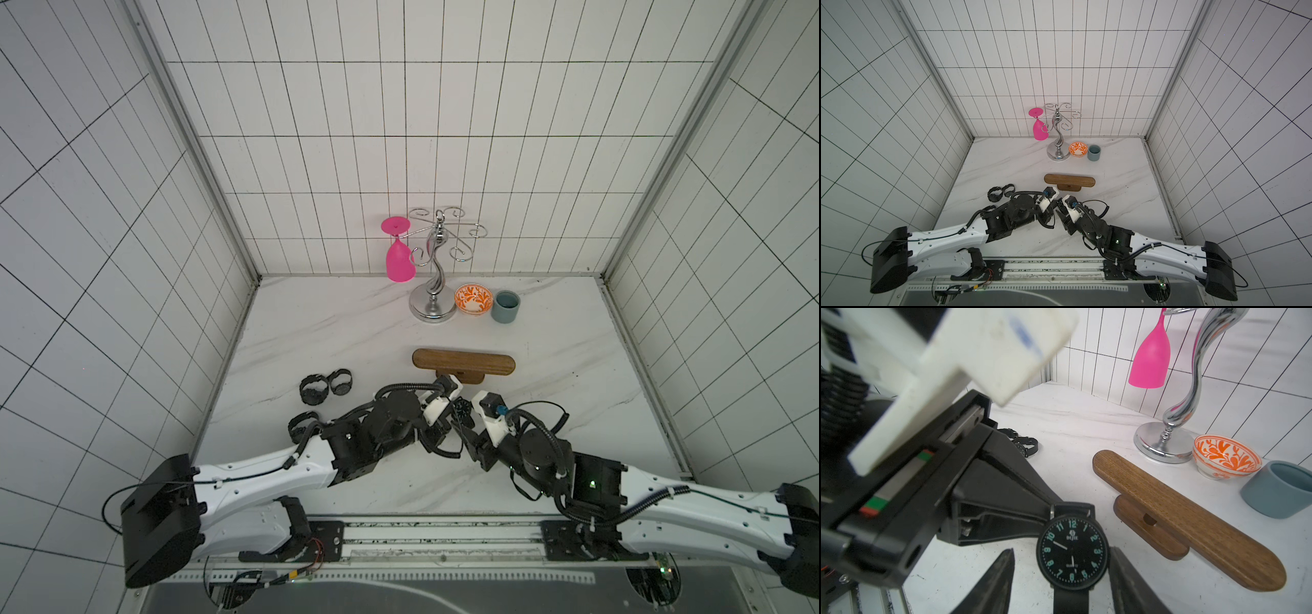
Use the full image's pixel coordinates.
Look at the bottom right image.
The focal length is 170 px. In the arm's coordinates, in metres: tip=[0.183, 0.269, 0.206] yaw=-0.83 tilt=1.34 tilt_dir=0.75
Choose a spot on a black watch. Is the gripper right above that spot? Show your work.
Black watch: at (1071, 549)
Going straight down, the gripper lands at: (1060, 558)
Offset right in the image ≈ 0.006 m
Offset up in the image ≈ 0.000 m
Image right, in the arm's axes = (cos(yaw), sin(yaw)) = (cos(-0.83), sin(-0.83)) = (0.675, -0.738)
Image up, in the arm's axes = (-sin(yaw), cos(yaw)) = (0.738, 0.675)
Move = offset right × image right + offset up × image up = 0.006 × (0.675, -0.738) + 0.000 × (0.738, 0.675) = (0.004, -0.004) m
Target = tip + move = (0.183, 0.269) + (0.004, -0.004) = (0.187, 0.265) m
Distance to move = √(0.004² + (-0.004)²) = 0.006 m
Lined up (within 0.02 m)? 0.006 < 0.02, so yes
